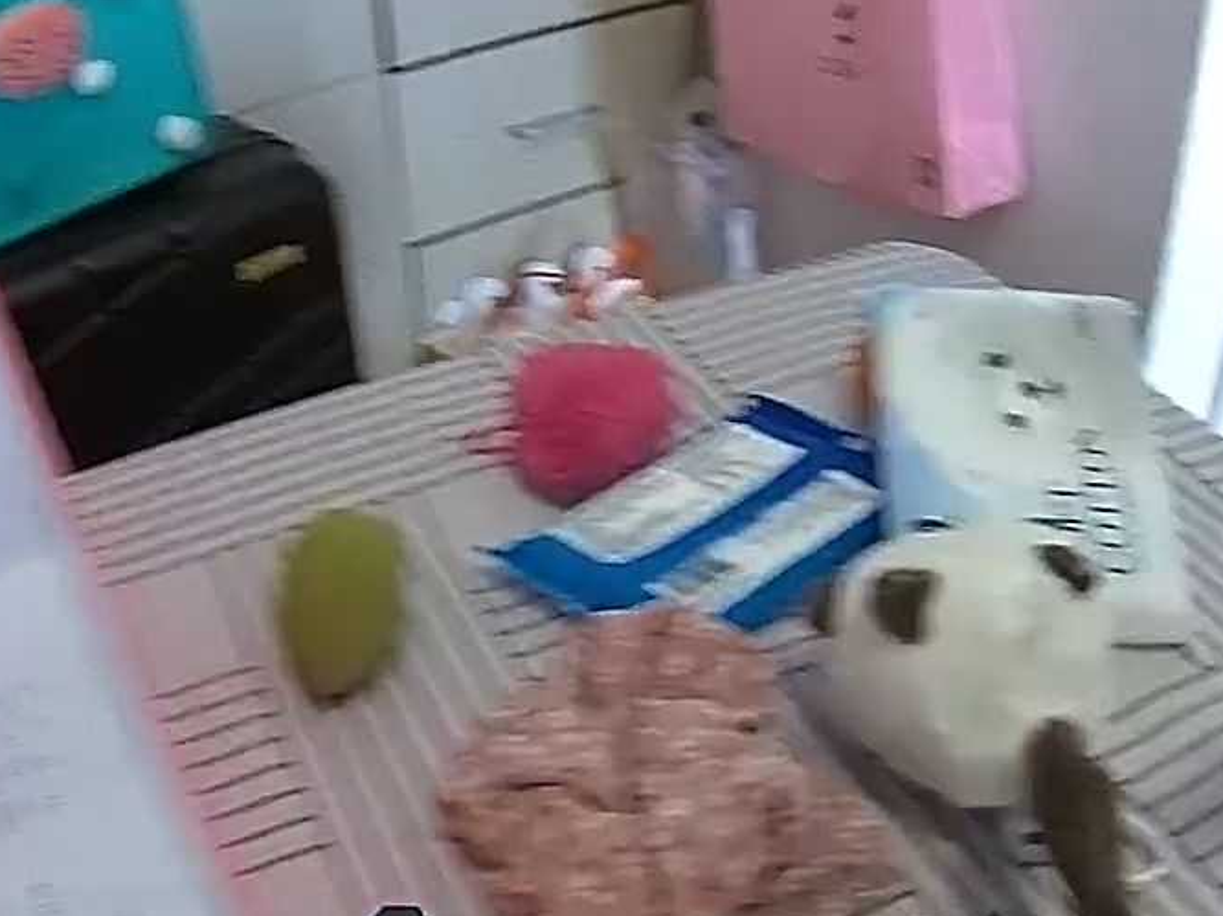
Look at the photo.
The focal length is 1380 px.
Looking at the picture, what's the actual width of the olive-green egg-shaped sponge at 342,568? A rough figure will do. Approximately 4 cm.
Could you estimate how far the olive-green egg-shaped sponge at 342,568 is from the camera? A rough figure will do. Approximately 38 cm.
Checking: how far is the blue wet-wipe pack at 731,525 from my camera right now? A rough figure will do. Approximately 43 cm.
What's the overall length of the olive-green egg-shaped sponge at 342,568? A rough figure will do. Approximately 6 cm.
